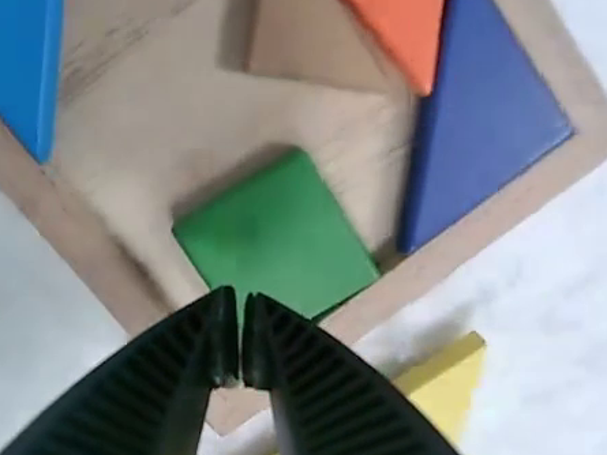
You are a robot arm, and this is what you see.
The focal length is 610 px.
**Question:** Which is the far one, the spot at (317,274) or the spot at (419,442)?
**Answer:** The spot at (317,274).

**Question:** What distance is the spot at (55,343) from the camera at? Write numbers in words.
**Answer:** One hundred forty-seven millimetres.

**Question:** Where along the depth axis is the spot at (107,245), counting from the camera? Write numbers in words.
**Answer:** One hundred forty-one millimetres.

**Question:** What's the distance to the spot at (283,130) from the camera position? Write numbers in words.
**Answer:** One hundred forty-three millimetres.

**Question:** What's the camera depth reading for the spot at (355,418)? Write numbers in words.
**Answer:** Ninety-three millimetres.

